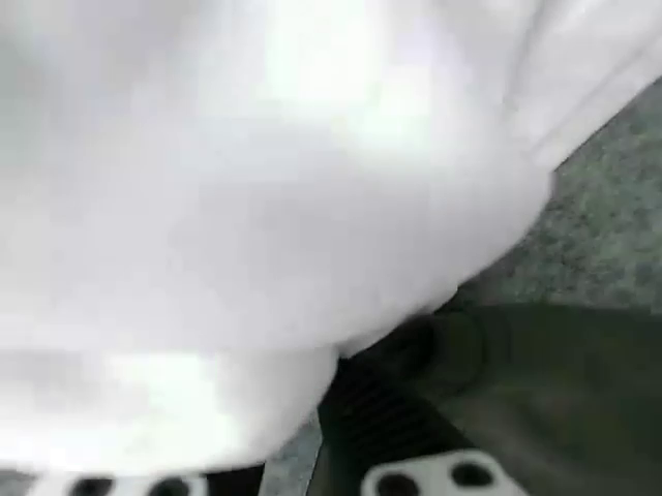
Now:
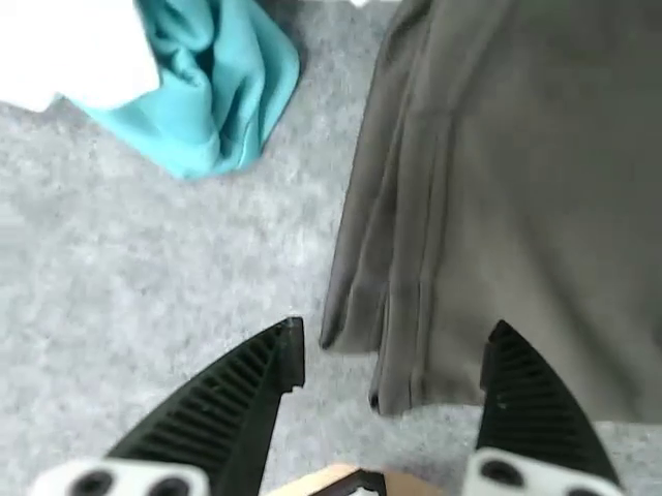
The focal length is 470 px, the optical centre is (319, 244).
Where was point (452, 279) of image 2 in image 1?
out of view
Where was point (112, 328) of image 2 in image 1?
out of view
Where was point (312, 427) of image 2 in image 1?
out of view
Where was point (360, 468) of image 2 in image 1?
out of view
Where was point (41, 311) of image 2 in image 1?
out of view
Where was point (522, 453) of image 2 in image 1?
on the gripper
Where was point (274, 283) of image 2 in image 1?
out of view
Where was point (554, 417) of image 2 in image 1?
on the gripper
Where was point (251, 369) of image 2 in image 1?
on the gripper
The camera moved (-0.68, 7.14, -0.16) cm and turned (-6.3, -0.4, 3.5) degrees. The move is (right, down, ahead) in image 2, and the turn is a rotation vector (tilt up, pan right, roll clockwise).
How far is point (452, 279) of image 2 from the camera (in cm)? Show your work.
In image 1: out of view, so can't triangulate
Estimated depth: about 17.3 cm
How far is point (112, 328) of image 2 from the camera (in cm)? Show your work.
In image 1: out of view, so can't triangulate
Estimated depth: about 18.3 cm
